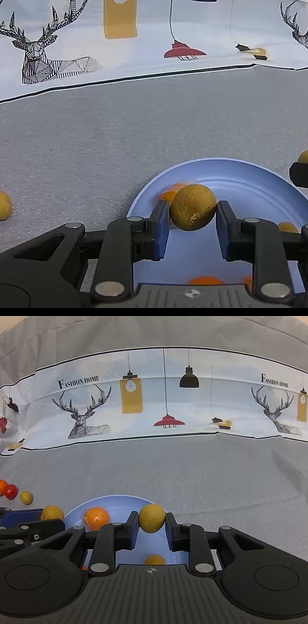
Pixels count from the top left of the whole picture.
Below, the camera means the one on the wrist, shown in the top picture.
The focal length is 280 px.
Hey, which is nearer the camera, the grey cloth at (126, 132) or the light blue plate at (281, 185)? the light blue plate
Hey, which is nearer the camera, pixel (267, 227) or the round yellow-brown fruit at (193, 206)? pixel (267, 227)
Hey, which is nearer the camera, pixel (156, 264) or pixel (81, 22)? pixel (156, 264)
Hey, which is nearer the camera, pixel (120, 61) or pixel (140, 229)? pixel (140, 229)
